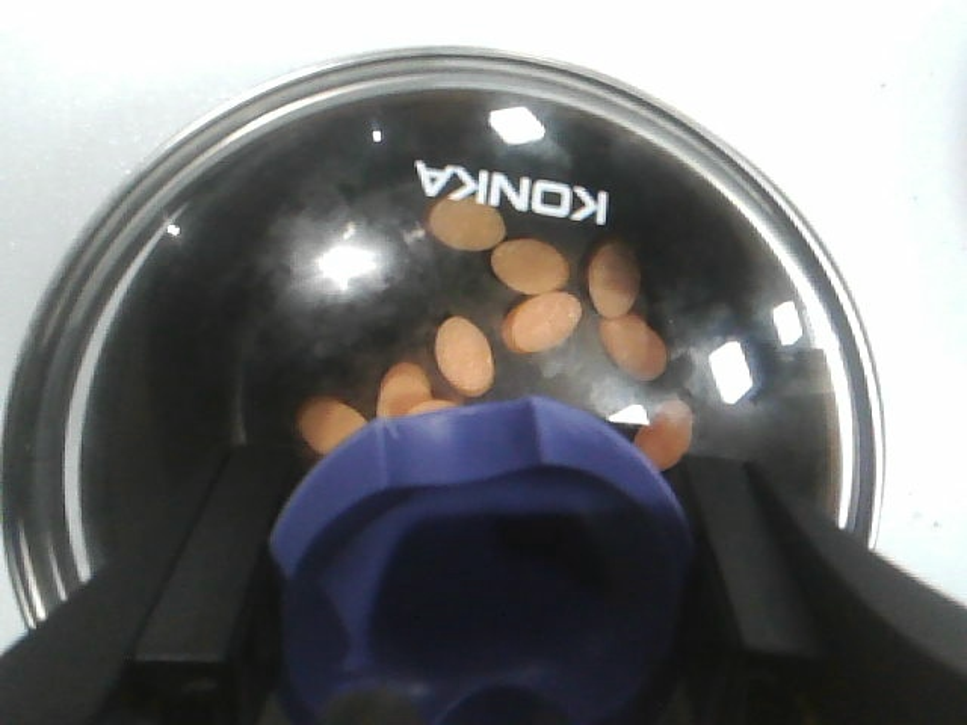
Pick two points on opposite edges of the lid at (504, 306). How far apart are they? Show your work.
Physical size: about 18.2 cm
Endpoints: (21, 356), (835, 273)
Size in pixels = sqrt((835 - 21)^2 + (356 - 273)^2) = 818 px
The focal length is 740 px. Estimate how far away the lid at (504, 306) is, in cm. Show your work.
Depth = focal length * physical size / size in pixels = 740 * 18.2 / 818 = 16.5 cm
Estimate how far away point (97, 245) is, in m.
0.16
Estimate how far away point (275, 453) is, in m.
0.10
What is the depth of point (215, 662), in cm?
7.1
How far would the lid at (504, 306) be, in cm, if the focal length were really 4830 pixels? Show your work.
Depth = focal length * physical size / size in pixels = 4830 * 18.2 / 818 = 107.5 cm
